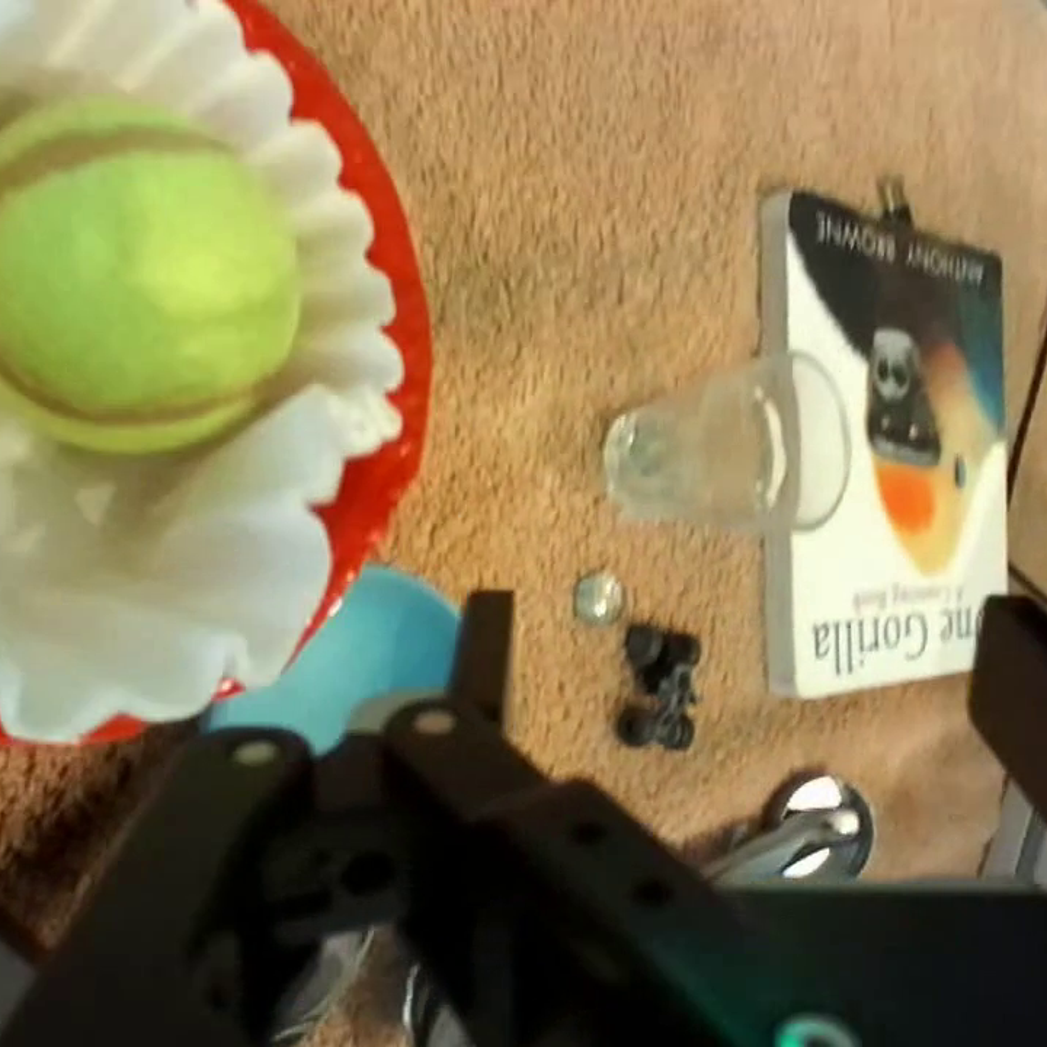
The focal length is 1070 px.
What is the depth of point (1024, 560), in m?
0.530
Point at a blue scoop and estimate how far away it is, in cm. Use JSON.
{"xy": [378, 652], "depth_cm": 26.7}
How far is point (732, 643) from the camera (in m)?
0.375
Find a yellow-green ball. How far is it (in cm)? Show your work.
Location: (119, 288)
Edge pixels: (26, 419), (204, 134)
Apparent size = √((204 - 26)² + (419 - 134)²) = 336 px
True size ≈ 5.9 cm
Depth = focal length · true size / apparent size = 1070 · 5.9 / 336 = 18.8 cm
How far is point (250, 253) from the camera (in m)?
0.194
